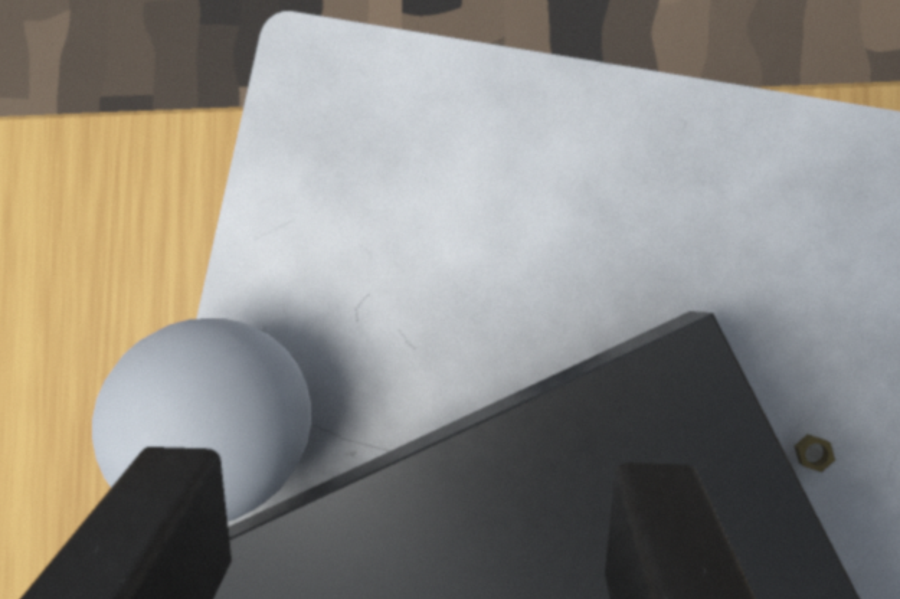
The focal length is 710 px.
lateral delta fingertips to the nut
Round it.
Right by 12 cm.
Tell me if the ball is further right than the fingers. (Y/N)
N.
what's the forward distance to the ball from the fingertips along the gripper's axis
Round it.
7 cm.
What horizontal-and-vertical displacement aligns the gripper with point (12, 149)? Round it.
Left by 17 cm; up by 3 cm.
